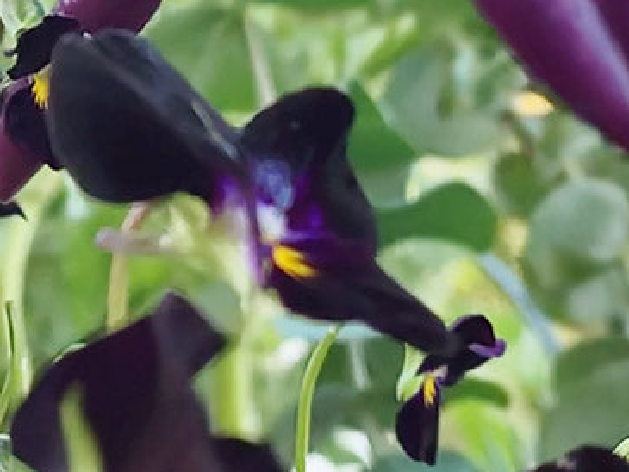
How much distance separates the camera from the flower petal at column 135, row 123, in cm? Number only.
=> 24.0
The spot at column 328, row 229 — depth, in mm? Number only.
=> 276
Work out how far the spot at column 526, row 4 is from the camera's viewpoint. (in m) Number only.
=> 0.197
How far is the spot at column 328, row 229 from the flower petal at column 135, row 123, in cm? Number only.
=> 4.6
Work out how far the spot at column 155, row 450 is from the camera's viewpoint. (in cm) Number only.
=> 22.8
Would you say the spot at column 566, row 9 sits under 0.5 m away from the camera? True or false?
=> True.
